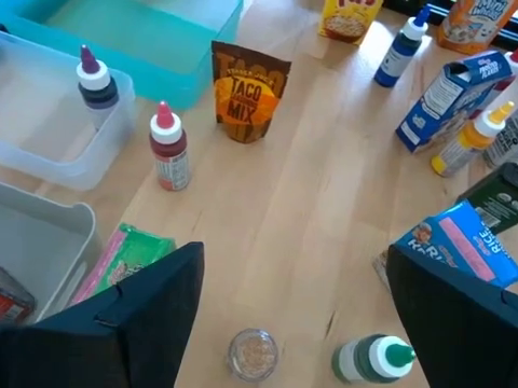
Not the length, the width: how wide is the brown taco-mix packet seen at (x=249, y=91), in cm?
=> 7.3 cm
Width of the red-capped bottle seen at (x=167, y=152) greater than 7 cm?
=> no
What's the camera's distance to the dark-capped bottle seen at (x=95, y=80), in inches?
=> 12.9 in
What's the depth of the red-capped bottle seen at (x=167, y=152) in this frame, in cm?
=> 32.7 cm
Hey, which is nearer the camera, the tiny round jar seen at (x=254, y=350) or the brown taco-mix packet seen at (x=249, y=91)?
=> the tiny round jar
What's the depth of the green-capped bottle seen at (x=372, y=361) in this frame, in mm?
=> 253 mm
